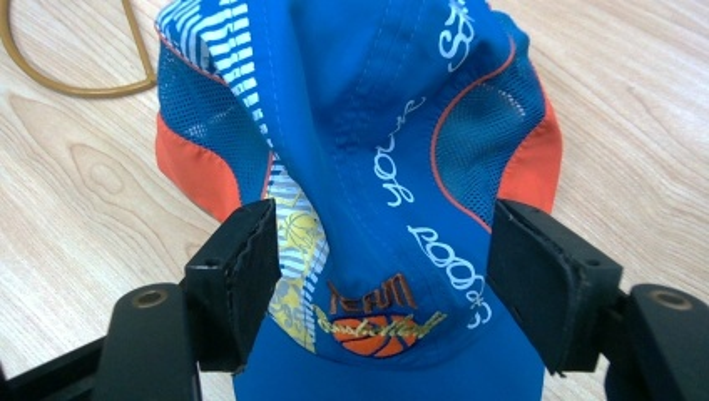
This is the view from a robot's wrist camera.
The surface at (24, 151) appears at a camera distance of 0.214 m.
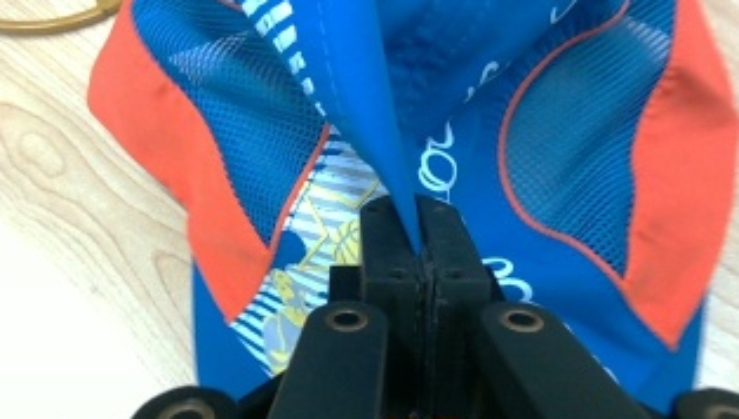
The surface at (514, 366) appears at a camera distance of 0.062 m.
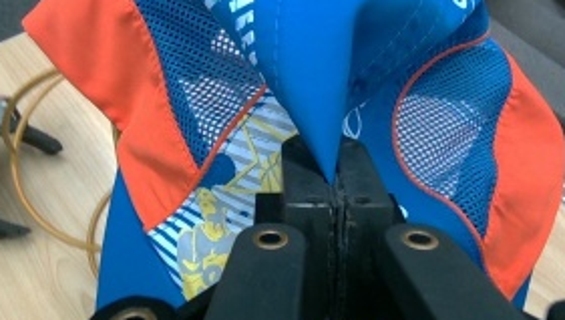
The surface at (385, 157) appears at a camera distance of 0.135 m.
